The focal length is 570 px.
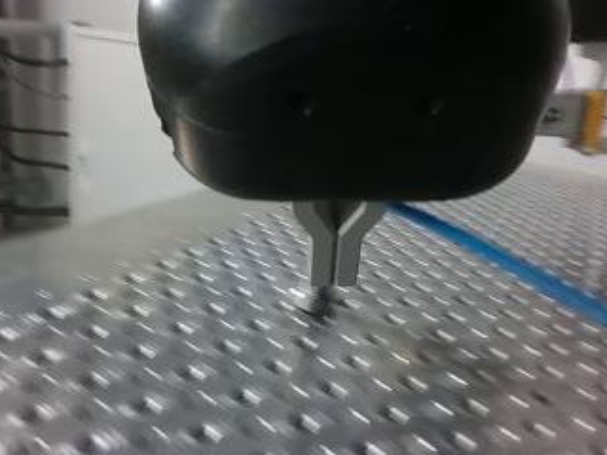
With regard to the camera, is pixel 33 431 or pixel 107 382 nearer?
pixel 33 431

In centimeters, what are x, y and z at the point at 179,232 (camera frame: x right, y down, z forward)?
(-6.3, 0.2, 29.2)

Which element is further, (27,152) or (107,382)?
(27,152)

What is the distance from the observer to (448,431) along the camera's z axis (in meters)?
0.168

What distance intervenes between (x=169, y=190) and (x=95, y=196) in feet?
0.825

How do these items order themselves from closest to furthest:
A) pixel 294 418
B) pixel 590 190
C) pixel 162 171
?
1. pixel 294 418
2. pixel 590 190
3. pixel 162 171

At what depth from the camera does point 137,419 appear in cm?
15.3

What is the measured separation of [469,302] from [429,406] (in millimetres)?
89

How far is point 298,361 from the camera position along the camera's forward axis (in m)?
0.192

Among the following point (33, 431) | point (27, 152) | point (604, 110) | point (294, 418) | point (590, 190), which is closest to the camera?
point (33, 431)

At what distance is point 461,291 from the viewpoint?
0.880ft

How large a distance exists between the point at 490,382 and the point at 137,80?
52.98 inches

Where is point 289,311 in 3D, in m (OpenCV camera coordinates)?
(-0.006, 0.033, 0.225)

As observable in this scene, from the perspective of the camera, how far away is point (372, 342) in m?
0.212

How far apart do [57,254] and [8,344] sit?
0.073 m

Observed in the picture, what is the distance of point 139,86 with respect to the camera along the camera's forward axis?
4.577ft

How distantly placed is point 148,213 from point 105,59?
4.086ft

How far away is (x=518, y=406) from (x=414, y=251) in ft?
0.446

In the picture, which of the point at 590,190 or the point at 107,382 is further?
the point at 590,190

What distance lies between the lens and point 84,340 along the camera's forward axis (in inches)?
7.30

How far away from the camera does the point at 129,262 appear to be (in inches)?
9.78

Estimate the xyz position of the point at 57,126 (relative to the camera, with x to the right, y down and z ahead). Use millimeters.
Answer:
(-775, -320, 1820)

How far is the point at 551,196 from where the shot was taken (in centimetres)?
48.6
